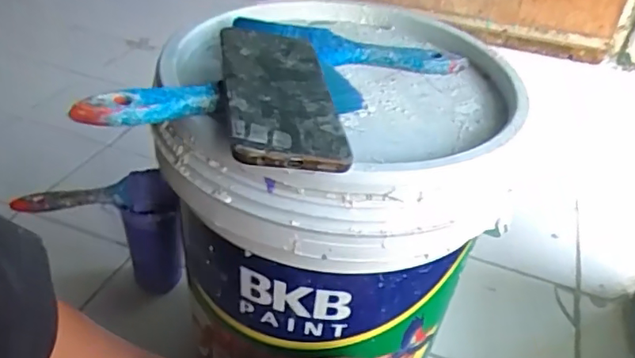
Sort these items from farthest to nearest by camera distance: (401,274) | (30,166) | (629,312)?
(30,166) > (629,312) > (401,274)

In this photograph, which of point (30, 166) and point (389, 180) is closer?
point (389, 180)

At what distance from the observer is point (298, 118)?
0.359 metres

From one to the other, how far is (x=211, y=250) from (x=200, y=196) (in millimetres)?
73

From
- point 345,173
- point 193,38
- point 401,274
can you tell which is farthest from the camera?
point 193,38

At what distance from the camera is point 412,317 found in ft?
1.535

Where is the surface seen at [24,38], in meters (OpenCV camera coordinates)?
(-0.749, -0.360, 1.445)

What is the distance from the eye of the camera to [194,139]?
0.387 meters

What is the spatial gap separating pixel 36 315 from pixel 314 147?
0.190 meters

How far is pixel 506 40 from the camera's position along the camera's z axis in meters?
1.469

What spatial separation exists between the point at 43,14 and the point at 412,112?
1322 millimetres

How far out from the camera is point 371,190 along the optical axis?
1.158 ft

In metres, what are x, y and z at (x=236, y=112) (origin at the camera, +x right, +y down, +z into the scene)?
(-0.051, -0.041, 0.351)

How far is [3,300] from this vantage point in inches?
11.96

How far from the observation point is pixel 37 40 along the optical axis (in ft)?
4.707

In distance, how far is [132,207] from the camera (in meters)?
0.623

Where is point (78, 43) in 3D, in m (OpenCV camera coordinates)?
(-0.597, -0.339, 1.411)

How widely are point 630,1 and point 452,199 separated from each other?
4.244 ft

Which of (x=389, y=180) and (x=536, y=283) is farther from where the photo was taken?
(x=536, y=283)

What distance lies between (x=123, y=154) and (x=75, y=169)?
12.7 cm

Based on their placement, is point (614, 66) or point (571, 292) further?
point (614, 66)

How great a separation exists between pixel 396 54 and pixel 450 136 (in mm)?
109

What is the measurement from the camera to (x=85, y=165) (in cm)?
102.1
